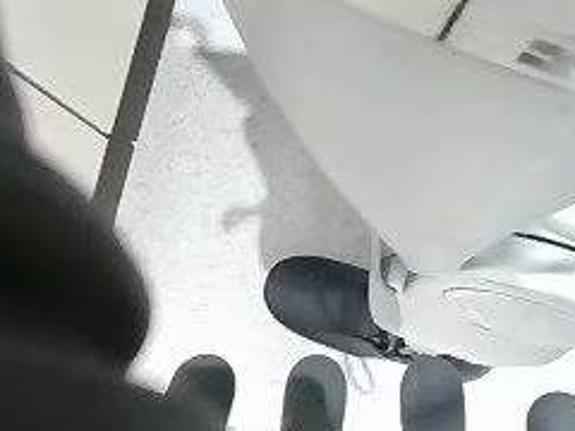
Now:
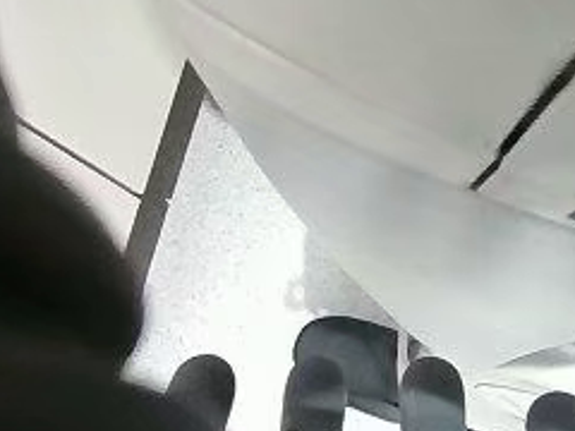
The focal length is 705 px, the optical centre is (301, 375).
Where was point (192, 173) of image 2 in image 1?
[158, 114]
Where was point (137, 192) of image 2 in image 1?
[105, 132]
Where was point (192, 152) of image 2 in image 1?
[157, 92]
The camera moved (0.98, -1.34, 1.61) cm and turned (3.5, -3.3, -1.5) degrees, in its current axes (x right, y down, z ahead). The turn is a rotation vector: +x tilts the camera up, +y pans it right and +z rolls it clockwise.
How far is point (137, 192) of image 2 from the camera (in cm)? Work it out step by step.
In image 1: (105, 132)
Lens distortion: small
With the camera's turn undone = (105, 132) rotated by (-3.5, 3.3, 1.5) degrees = (157, 178)
Disparity in x = 157 - 137 = 20 px
Pixels from centre = 157 - 301 = -144 px
Depth = (focal length * move right - pixels from centre * move ahead) / disparity = (705 * 0.98 - (-144) * 1.61) / 20 = (690.9 - (-231.84)) / 20 = 922.74 / 20 = 46.1 cm
